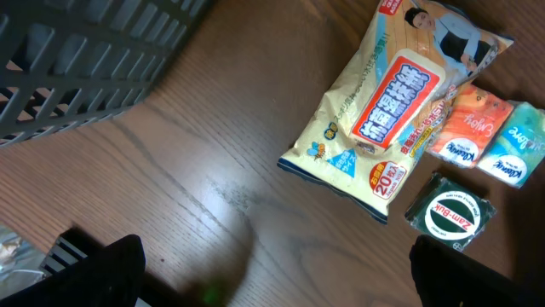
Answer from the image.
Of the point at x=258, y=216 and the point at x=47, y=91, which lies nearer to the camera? point at x=47, y=91
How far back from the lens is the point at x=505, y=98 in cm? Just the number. 28.8
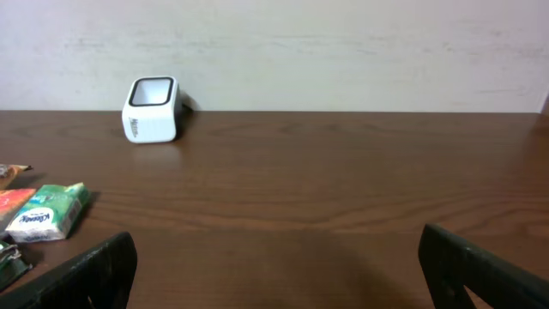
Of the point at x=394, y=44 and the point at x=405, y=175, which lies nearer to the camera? point at x=405, y=175
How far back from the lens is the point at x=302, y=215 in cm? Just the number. 34.2
